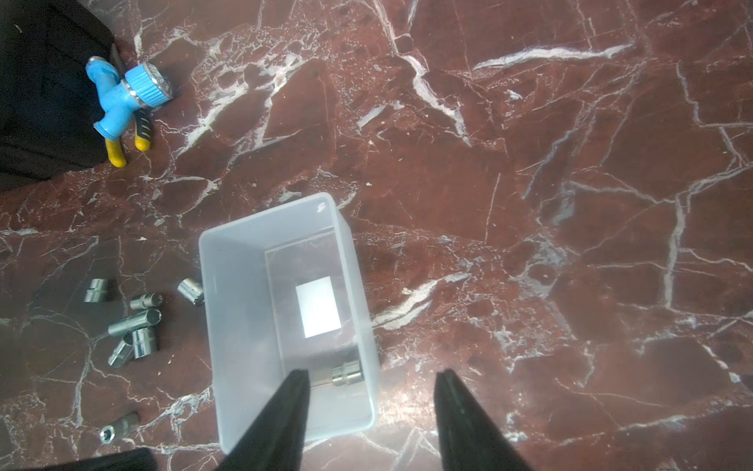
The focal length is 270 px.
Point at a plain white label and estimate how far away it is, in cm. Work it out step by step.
Location: (320, 316)
Opposite edges: (300, 311), (335, 303)
Apparent size = √((335 - 300)² + (311 - 303)²) = 36 px
True size ≈ 3.5 cm
Depth = focal length · true size / apparent size = 270 · 3.5 / 36 = 26.2 cm
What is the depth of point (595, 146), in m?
0.226
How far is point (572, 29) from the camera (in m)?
0.244
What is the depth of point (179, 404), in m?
0.263
